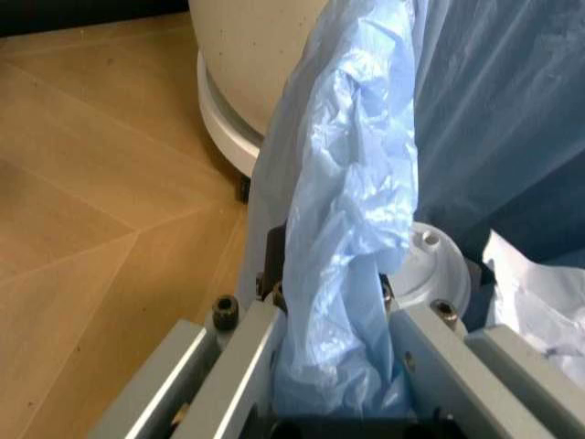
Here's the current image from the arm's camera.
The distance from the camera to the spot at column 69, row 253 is 46.8cm.
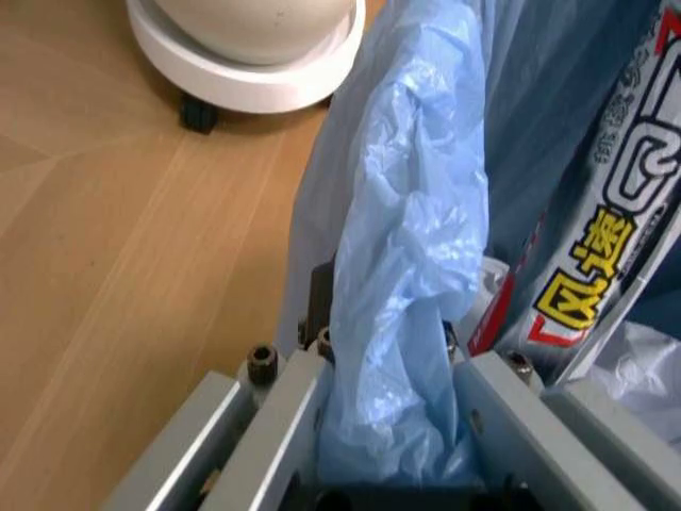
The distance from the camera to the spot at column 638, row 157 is 10.9cm.
